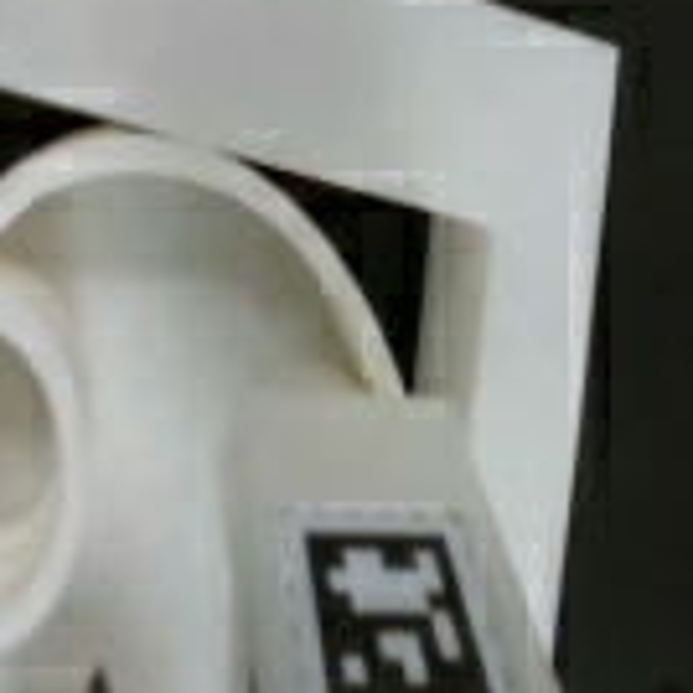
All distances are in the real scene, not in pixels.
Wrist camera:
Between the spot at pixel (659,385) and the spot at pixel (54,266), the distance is 5.0 inches.
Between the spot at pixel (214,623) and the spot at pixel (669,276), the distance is 4.2 inches.
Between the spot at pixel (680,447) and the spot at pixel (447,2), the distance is 3.5 inches.
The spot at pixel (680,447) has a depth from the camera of 7.3 inches.
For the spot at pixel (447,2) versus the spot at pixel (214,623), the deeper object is the spot at pixel (214,623).
